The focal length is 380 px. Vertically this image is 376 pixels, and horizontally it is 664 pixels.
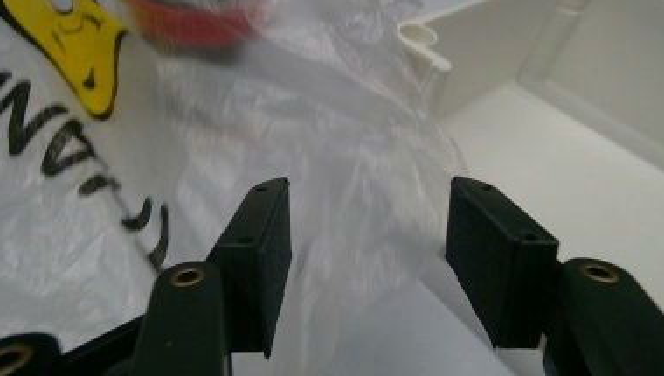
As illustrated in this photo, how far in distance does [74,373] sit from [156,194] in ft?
0.449

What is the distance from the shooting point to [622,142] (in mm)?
260

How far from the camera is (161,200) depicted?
7.39 inches

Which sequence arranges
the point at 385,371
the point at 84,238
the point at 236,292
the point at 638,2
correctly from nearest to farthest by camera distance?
1. the point at 236,292
2. the point at 385,371
3. the point at 84,238
4. the point at 638,2

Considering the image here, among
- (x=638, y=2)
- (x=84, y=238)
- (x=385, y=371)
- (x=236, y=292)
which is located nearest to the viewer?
(x=236, y=292)

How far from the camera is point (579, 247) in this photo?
19.8cm

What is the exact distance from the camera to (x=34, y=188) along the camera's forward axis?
179mm

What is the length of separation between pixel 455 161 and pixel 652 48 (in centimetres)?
15.6

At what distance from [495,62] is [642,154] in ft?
0.394

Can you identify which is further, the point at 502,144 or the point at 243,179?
the point at 502,144

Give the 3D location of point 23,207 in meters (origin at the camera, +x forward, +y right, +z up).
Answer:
(0.174, -0.140, -0.009)

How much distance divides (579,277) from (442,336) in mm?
104

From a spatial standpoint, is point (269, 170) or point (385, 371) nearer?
point (385, 371)

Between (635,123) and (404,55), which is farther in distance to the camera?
(635,123)

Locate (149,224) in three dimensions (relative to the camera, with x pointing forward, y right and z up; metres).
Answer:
(0.179, -0.086, -0.017)

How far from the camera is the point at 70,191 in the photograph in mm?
182

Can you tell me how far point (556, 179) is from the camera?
0.229 metres

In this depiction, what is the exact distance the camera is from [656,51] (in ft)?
0.781

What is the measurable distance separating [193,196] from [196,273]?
127mm

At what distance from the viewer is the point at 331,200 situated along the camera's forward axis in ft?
0.641

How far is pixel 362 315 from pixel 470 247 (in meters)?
0.084

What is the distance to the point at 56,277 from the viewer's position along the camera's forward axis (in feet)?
0.527

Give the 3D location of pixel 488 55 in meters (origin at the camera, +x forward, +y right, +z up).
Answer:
(0.233, 0.098, 0.083)
